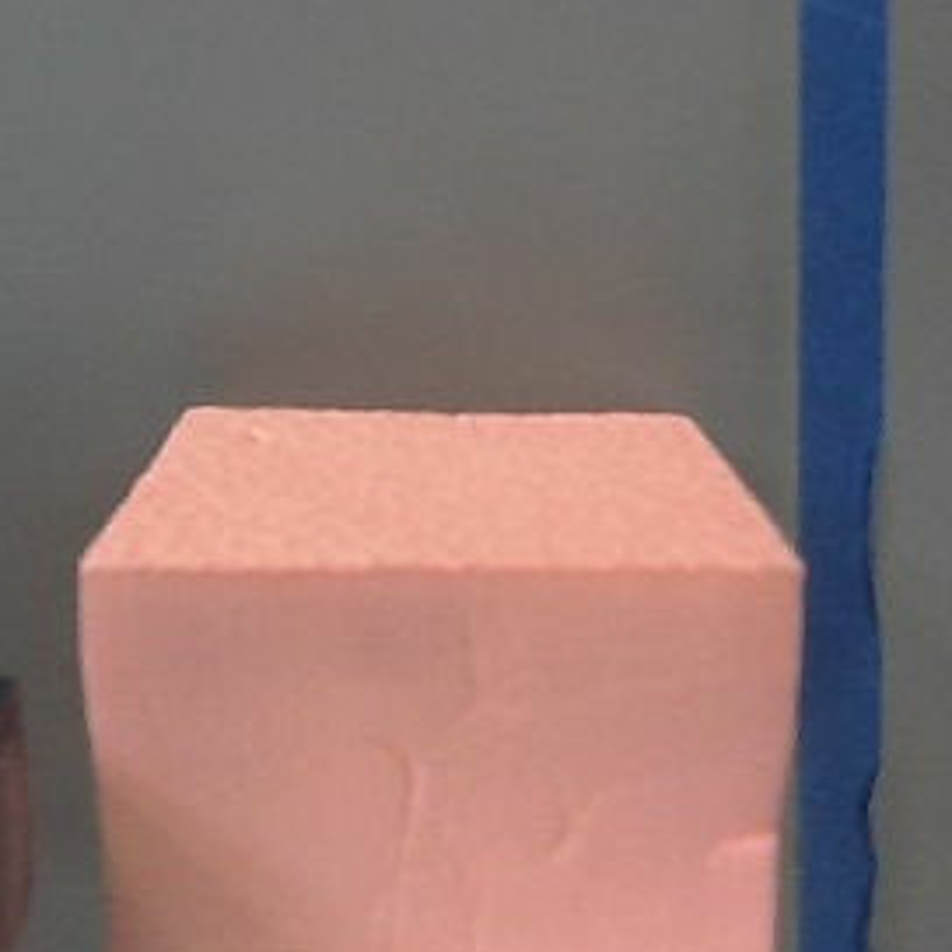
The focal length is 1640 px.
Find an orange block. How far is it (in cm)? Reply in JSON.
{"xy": [446, 680], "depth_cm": 13.4}
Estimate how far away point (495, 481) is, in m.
0.161
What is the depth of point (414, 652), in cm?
13.3
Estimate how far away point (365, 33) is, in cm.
18.5
